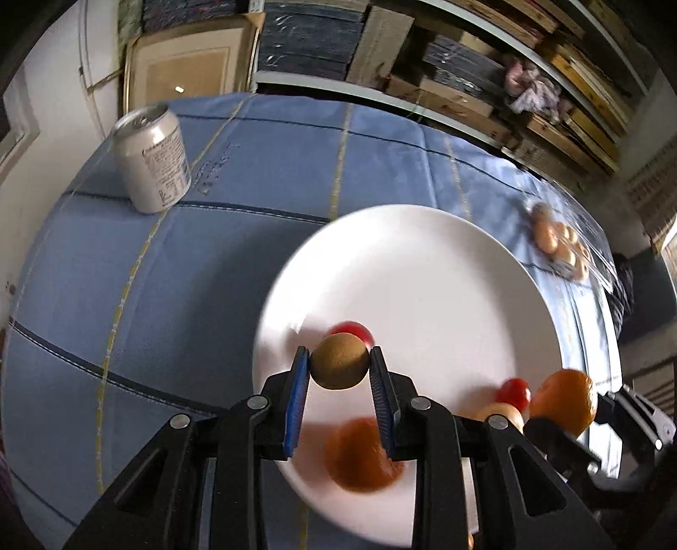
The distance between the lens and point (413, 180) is 0.28 meters.
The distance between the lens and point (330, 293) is 0.18 meters.
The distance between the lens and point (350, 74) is 0.81 meters.
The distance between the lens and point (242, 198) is 0.21 meters.
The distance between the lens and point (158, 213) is 0.19 meters.
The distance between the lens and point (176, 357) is 0.15 meters.
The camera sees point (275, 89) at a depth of 0.87 meters.
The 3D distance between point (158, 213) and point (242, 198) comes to 0.08 meters.
